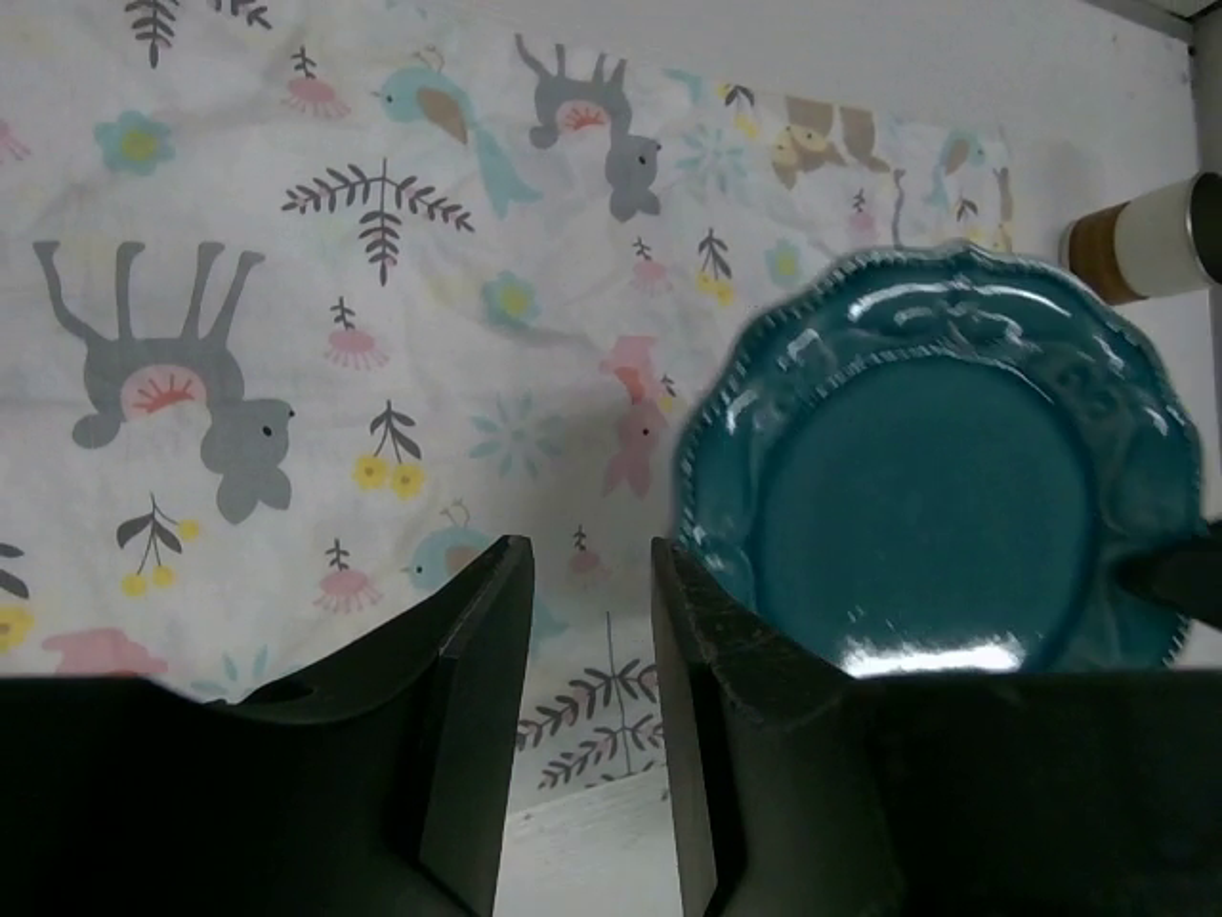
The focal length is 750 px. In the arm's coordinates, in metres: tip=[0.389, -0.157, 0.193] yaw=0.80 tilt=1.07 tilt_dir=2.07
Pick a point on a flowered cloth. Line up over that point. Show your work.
Flowered cloth: pixel (379, 285)
Spot straight below the gripper: (401, 549)
Error right in the picture ≈ -0.013 m
Error up in the picture ≈ 0.108 m
Picture right, in the arm's axes = (cos(yaw), sin(yaw)) = (cos(0.80), sin(0.80)) = (0.697, 0.717)
Picture up, in the arm's axes = (-sin(yaw), cos(yaw)) = (-0.717, 0.697)
Move = error right * picture right + error up * picture up = -0.013 * (0.697, 0.717) + 0.108 * (-0.717, 0.697) = (-0.086, 0.066) m
Target = tip + move = (0.389, -0.157) + (-0.086, 0.066) = (0.303, -0.091) m
Distance to move = sqrt((-0.086)^2 + 0.066^2) = 0.108 m
Lined up before the move (within 0.02 m)? 0.108 >= 0.02, so no
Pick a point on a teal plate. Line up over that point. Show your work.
Teal plate: pixel (927, 457)
Spot straight below the gripper: (401, 549)
Error right in the picture ≈ 0.154 m
Error up in the picture ≈ 0.031 m
Picture right, in the arm's axes = (cos(yaw), sin(yaw)) = (cos(0.80), sin(0.80)) = (0.697, 0.717)
Picture up, in the arm's axes = (-sin(yaw), cos(yaw)) = (-0.717, 0.697)
Move = error right * picture right + error up * picture up = 0.154 * (0.697, 0.717) + 0.031 * (-0.717, 0.697) = (0.085, 0.132) m
Target = tip + move = (0.389, -0.157) + (0.085, 0.132) = (0.474, -0.025) m
Distance to move = sqrt(0.085^2 + 0.132^2) = 0.157 m
Lined up before the move (within 0.02 m)? 0.157 >= 0.02, so no
